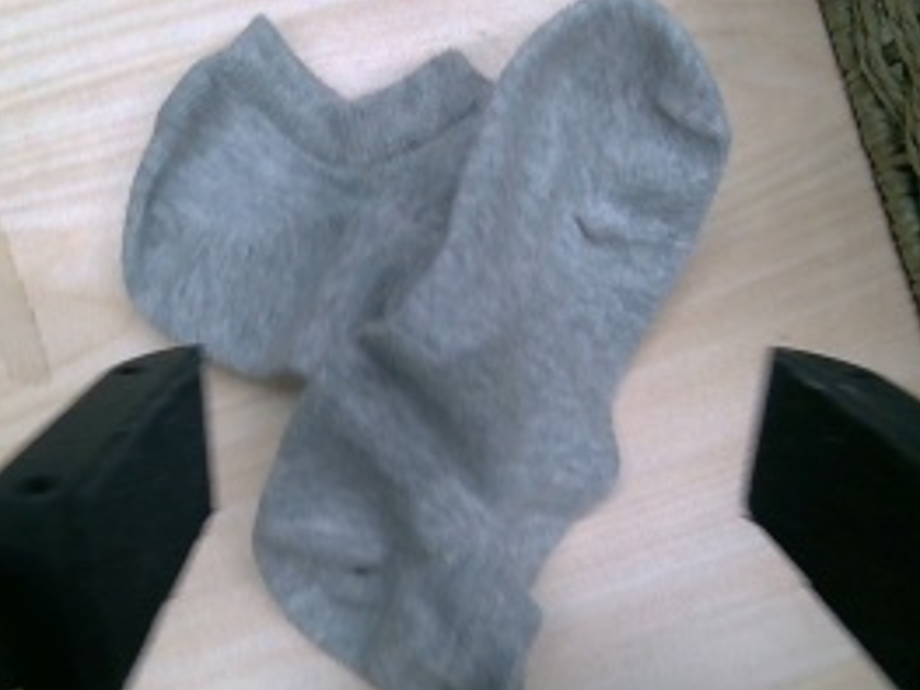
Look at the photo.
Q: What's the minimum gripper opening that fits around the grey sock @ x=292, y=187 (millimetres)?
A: about 70 millimetres
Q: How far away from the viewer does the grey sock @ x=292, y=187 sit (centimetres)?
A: about 17.6 centimetres
